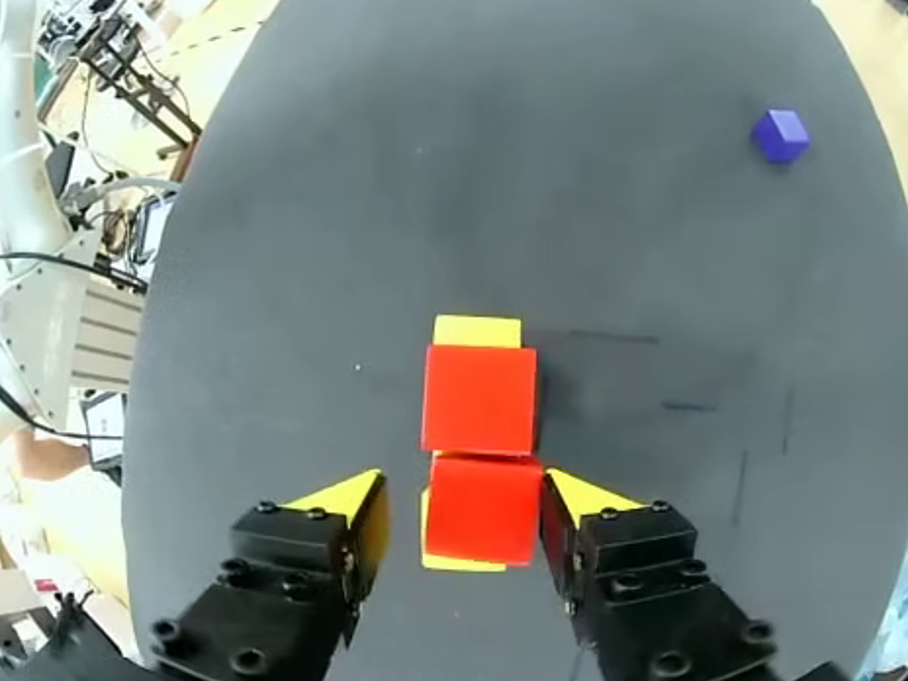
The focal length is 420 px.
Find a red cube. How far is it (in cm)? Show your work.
Pixel: (480, 388)
Opposite edges: (425, 398), (534, 402)
Span in pixels = sqrt((534 - 425)^2 + (402 - 398)^2) = 109 px
True span: about 3.0 cm
Distance = focal length * true span / span in pixels = 420 * 3.0 / 109 = 11.6 cm
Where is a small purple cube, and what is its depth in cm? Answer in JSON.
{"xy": [781, 136], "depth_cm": 21.2}
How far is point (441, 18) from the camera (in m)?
0.292
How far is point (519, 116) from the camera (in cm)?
26.1
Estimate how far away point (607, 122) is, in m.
0.253
